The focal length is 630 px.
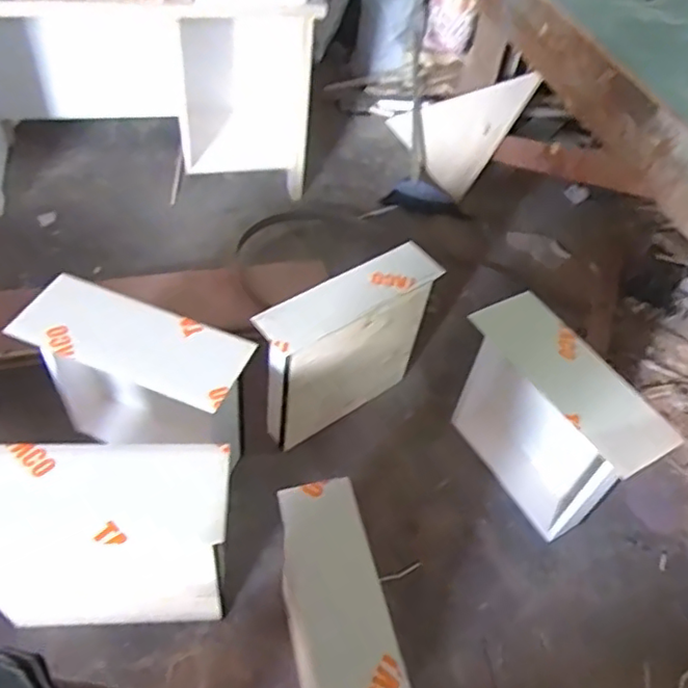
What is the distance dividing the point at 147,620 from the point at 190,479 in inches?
20.65

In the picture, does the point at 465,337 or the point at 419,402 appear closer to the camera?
the point at 419,402

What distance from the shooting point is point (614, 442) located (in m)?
1.38

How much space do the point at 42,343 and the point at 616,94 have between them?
1733 mm

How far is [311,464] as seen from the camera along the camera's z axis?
1824mm

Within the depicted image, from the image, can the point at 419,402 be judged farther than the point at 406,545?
Yes

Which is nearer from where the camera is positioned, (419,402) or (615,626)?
(615,626)

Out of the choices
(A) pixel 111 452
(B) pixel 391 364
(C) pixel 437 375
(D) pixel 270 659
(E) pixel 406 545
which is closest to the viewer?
(A) pixel 111 452

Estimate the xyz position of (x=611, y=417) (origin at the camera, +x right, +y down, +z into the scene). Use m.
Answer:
(0.599, 0.164, 1.400)

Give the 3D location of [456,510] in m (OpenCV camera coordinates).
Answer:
(0.315, 0.467, 1.750)

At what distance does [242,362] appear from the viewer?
1.43 meters

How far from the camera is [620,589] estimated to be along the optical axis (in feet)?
5.26

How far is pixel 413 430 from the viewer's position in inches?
75.02

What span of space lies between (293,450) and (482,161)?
154.4cm

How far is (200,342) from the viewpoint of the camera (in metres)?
1.46

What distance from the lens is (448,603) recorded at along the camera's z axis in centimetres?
156.4

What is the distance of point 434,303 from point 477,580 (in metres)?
1.04

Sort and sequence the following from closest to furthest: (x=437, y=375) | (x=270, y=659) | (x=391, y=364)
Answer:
(x=270, y=659) → (x=391, y=364) → (x=437, y=375)

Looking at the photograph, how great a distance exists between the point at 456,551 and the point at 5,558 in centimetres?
106.6

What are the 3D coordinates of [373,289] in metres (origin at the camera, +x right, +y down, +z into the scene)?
(0.075, -0.139, 1.590)

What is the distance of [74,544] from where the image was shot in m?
1.12

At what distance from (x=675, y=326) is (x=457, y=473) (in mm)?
1018

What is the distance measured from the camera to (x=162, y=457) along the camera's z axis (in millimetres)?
1214
